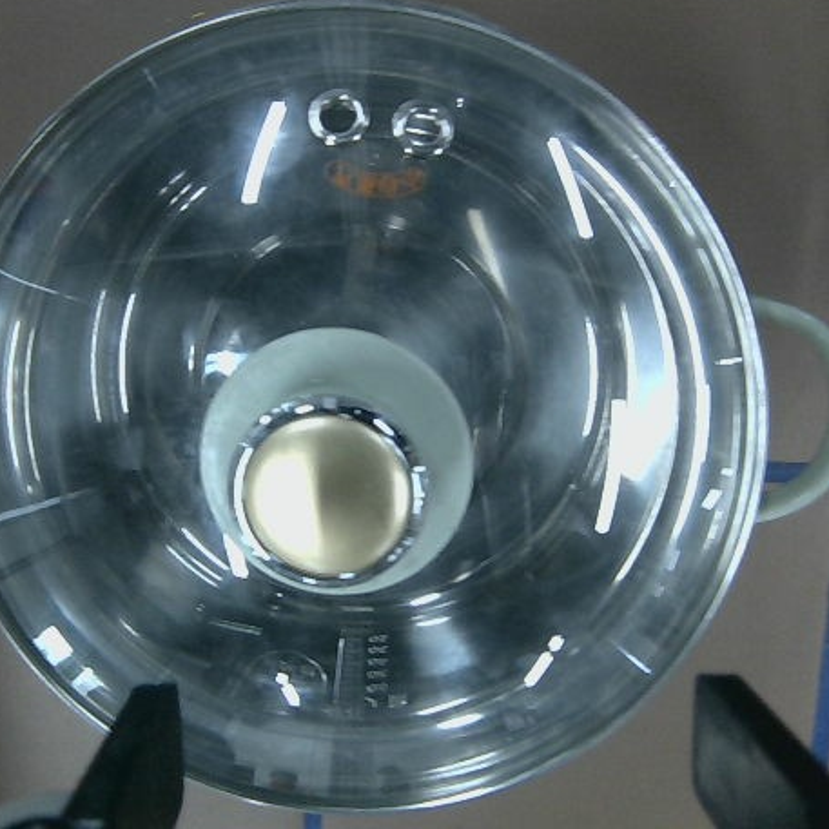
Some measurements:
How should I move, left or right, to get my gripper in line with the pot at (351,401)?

Left.

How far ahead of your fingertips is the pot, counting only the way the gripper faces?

33 mm from the fingertips.

